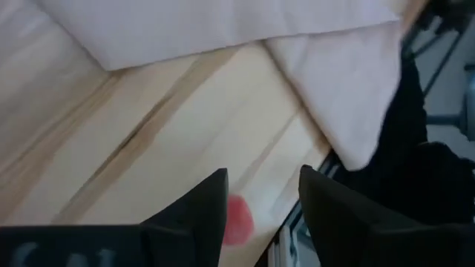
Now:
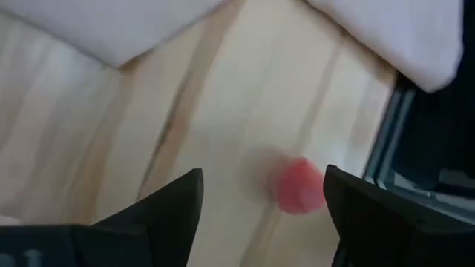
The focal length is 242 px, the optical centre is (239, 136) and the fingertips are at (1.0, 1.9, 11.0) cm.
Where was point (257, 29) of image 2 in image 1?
[238, 79]
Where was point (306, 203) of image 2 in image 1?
[233, 237]
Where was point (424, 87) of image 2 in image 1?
[347, 167]
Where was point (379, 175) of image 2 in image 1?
[295, 226]
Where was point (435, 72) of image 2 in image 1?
[357, 158]
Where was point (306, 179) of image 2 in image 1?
[238, 217]
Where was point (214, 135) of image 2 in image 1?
[171, 154]
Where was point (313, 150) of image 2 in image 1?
[250, 193]
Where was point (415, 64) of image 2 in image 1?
[345, 147]
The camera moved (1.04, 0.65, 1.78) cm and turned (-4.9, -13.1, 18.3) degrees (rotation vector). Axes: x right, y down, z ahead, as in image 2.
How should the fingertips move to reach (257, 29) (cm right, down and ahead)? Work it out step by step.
Same point in image 1: (238, 79)
Lens distortion: small
With the camera's turn undone = (238, 79) rotated by (4.9, 13.1, -18.3) degrees = (272, 50)
Shift in y = 50 - 29 = 21 px
Pixels from centre = 50 - 136 = -86 px
Depth = (focal length * move down - pixels from centre * move ahead) / shift = (242 * 0.65 - (-86) * 1.78) / 21 = (157.3 - (-153.08)) / 21 = 310.38 / 21 = 14.8 cm
Right of the camera = (x - centre x) * depth / focal length = (257 - 239) * 14.8 / 242 = 1.1 cm
Down from the camera = (y - centre y) * depth / focal length = (29 - 136) * 14.8 / 242 = -6.5 cm
Offset = (right, down, depth) - fingertips = (1.1, -6.5, 14.8) - (1.0, 1.9, 11.0) = (0.1, -8.4, 3.8) cm
Between the fingers? no
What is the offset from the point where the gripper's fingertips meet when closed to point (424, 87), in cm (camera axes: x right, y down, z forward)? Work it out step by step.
Same point in image 1: (347, 167)
Lens distortion: small, but the parallax is too slight for a reliable depth
Depth: about 18.5 cm
Right of the camera: about 14.4 cm
Down from the camera: about -3.8 cm
Offset = (right, down, depth) - fingertips = (14.4, -3.8, 18.5) - (1.0, 1.9, 11.0) = (13.4, -5.7, 7.5) cm
Between the fingers? no
